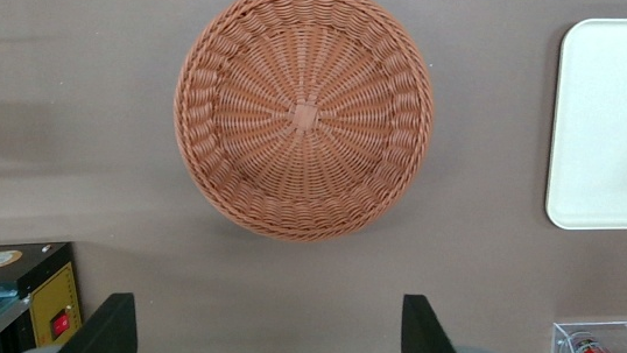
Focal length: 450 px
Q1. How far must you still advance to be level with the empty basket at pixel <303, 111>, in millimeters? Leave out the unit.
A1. 397

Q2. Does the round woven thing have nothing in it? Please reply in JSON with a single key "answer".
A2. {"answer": "yes"}

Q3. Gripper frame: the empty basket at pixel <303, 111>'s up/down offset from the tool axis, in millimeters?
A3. 42 up

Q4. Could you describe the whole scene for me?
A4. A round, reddish-brown woven basket sits empty on a plain grey surface, with part of a white rectangular tray to its right. In the lower left is a black and yellow device with a red switch, and a clear container holding something is partly visible in the lower right. Two dark gripper fingers poke in from the bottom edge.

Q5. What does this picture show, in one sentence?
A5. It shows a grey surface seen from above with an empty wicker basket, a white tray, a black and yellow device, and a clear container at the edge, with two dark gripper fingers at the bottom.

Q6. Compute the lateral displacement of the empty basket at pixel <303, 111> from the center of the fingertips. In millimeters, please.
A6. 11 to the right

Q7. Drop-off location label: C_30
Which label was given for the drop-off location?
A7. The drop-off location label is C_30.

